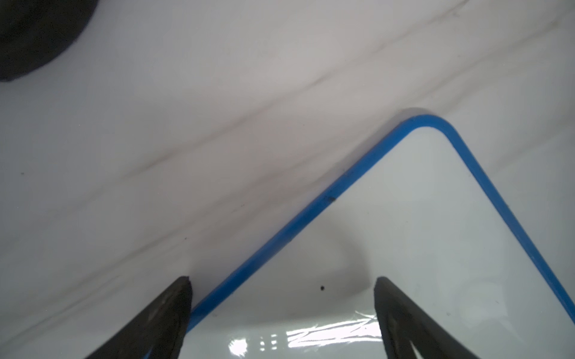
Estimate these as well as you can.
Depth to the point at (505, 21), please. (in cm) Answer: 11.1
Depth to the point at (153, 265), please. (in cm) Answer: 9.5
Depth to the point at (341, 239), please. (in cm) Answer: 10.3
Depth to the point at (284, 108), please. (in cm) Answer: 9.9
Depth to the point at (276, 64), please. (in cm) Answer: 9.9
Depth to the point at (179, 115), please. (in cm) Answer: 9.5
